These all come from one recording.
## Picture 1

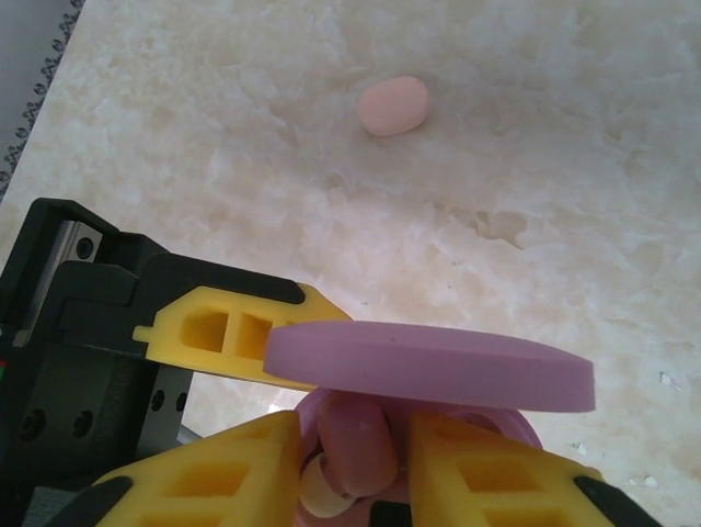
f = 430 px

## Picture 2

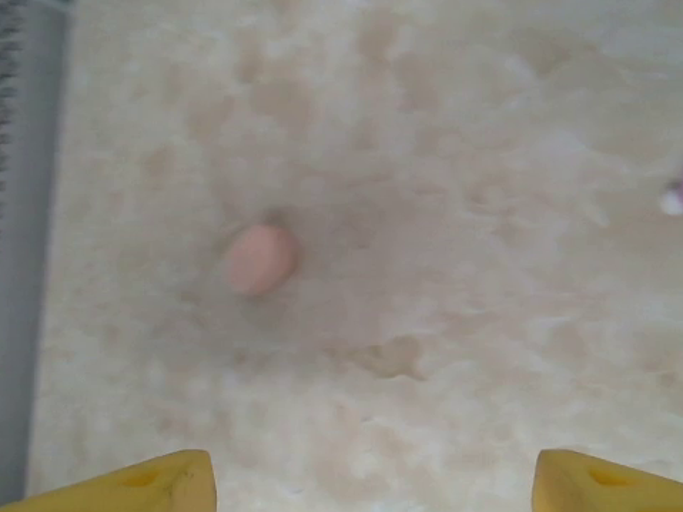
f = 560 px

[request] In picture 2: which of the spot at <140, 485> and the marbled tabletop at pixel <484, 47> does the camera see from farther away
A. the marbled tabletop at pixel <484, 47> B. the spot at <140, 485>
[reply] A.
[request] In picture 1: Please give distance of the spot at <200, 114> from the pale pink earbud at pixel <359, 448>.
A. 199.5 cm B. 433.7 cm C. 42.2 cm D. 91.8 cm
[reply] C.
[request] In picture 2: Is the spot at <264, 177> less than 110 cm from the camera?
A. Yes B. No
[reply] A.
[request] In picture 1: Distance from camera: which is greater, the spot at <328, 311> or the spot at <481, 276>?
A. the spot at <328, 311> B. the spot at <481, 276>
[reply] B.
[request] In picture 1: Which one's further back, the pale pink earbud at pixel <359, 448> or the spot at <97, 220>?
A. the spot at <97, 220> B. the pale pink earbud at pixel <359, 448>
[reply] A.
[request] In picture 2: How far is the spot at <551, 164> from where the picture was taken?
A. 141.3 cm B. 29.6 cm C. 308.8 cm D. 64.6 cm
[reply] B.
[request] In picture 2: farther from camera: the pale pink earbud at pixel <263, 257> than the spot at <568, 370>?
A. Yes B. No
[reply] A.
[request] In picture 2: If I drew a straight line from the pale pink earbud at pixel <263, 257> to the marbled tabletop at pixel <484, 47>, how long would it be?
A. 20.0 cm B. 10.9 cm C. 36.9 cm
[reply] A.
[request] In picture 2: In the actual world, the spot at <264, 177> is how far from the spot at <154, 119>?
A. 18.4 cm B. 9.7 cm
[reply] A.
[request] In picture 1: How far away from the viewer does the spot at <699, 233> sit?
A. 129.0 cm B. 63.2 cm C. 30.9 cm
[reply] C.
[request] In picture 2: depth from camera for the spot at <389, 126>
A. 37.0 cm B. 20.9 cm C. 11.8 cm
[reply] A.
